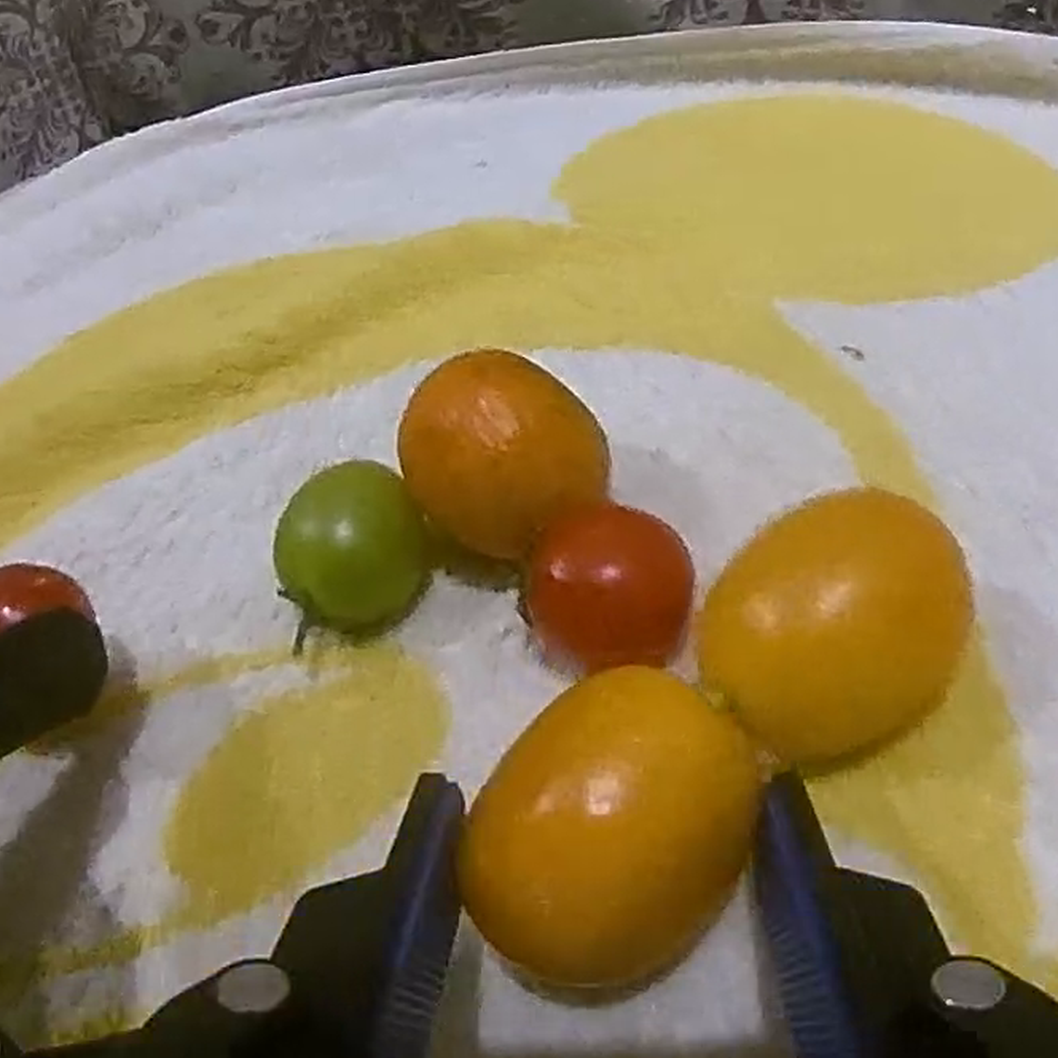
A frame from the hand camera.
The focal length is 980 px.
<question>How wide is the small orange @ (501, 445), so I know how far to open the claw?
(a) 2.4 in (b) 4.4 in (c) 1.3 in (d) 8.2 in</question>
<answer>(c) 1.3 in</answer>
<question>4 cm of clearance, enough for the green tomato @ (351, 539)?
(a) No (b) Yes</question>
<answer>(b) Yes</answer>
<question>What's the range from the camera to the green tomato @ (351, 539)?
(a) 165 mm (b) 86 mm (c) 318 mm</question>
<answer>(a) 165 mm</answer>
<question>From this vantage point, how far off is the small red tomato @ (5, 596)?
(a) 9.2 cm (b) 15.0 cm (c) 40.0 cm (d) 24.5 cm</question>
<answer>(b) 15.0 cm</answer>
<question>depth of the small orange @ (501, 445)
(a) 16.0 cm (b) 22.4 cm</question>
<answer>(a) 16.0 cm</answer>
